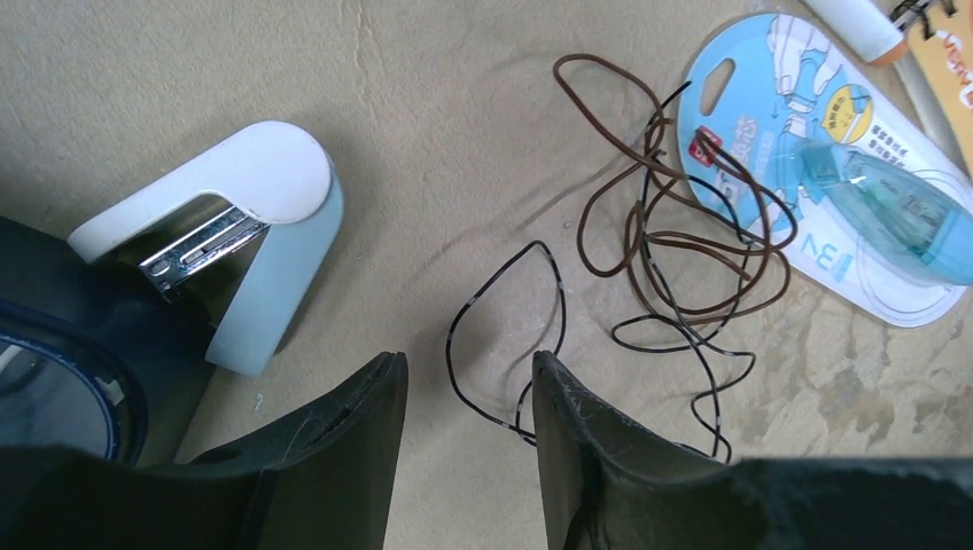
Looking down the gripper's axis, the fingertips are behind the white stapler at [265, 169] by 2 cm.
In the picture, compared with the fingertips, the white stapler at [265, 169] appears higher.
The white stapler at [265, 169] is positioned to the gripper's left.
